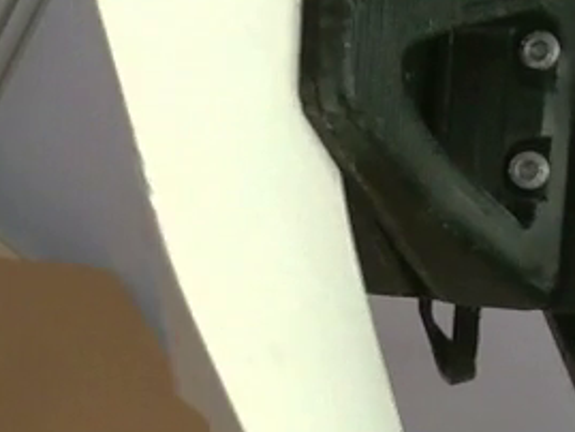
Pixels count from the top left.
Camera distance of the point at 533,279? 14.4 centimetres
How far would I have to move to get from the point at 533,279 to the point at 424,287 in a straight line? 2.1 centimetres
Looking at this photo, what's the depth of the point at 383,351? 76.2 centimetres
